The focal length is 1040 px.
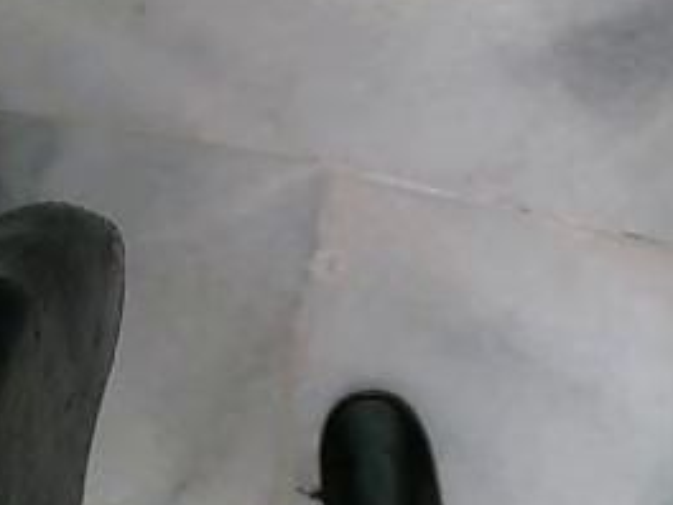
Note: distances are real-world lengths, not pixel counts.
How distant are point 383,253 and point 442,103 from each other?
0.103 metres

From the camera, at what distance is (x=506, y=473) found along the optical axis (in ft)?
2.131

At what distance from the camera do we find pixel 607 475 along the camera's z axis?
64.6 cm

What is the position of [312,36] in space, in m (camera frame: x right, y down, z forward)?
(-0.016, -0.140, 0.656)

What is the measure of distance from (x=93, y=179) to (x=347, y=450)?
23.8cm

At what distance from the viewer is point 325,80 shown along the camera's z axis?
657mm

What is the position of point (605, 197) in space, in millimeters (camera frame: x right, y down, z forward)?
(167, -35, 643)

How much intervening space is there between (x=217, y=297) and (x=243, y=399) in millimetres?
66

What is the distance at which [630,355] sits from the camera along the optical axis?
0.644 m

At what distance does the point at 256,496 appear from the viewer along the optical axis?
0.655 m

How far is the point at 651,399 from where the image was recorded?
64.4 cm

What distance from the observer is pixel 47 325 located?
0.255 feet

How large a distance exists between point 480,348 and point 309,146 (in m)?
0.166

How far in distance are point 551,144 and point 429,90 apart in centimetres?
8.4

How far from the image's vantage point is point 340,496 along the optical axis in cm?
60.7

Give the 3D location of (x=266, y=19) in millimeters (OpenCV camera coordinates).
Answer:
(-46, -152, 657)

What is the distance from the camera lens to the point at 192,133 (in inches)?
26.12

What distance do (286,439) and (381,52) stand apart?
9.92 inches
